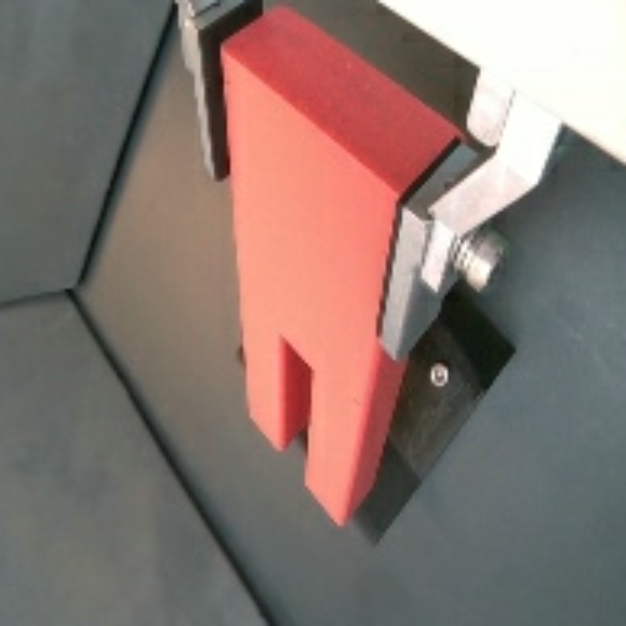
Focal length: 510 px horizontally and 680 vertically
Pixel (374,170) is at a depth of 4 in.
Relative to the camera, pixel (196,458) is deeper than pixel (471,471) by 4 in.
In this image, the depth of pixel (322,546) is roughly 13 in.
The estimated depth of pixel (257,617) from the camera is 14 in.
Comparing pixel (92,504) and pixel (468,601), the smaller distance from the camera belongs to pixel (468,601).
